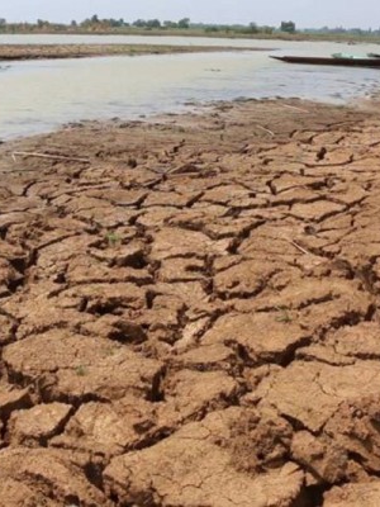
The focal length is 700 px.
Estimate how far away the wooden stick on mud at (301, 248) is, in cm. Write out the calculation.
Edges: (288, 237), (317, 257)
True size ≈ 19.7 cm
Apparent size = sqrt((317 - 288)^2 + (257 - 237)^2) = 35 px
Distance = focal length * true size / apparent size = 700 * 19.7 / 35 = 394.0 cm
